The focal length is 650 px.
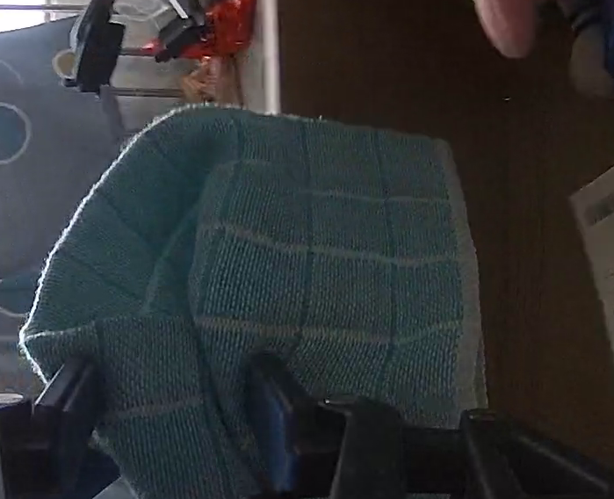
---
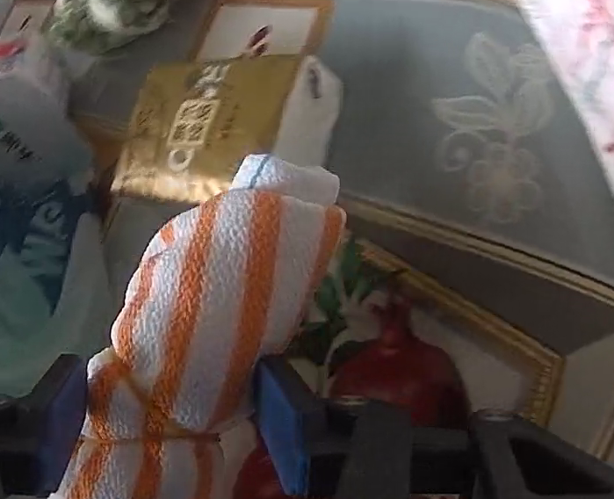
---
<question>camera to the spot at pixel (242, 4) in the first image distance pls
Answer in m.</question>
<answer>1.85</answer>
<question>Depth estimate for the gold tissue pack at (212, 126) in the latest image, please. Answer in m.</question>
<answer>0.21</answer>
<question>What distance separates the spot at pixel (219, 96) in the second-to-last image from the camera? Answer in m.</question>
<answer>2.04</answer>
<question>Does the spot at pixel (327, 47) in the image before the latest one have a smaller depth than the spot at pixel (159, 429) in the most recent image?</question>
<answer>no</answer>
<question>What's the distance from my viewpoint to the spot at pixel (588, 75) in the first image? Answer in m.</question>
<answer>0.21</answer>
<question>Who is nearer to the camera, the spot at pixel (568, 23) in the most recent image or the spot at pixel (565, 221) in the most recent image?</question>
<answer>spot at pixel (568, 23) in the most recent image</answer>
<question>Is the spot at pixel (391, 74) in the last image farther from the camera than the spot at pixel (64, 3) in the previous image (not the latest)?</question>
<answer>no</answer>
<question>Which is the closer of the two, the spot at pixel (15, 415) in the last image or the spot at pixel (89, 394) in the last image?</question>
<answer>spot at pixel (15, 415) in the last image</answer>
